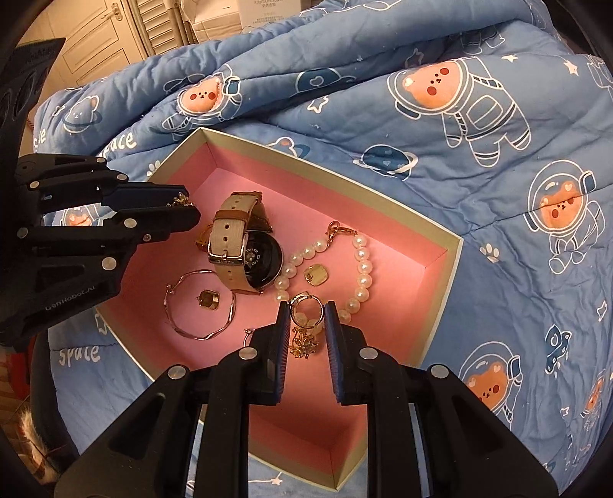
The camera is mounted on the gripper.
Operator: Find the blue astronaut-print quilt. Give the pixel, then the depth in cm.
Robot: (498, 172), 13.2cm
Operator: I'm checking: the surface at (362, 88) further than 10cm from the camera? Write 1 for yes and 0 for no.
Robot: 1
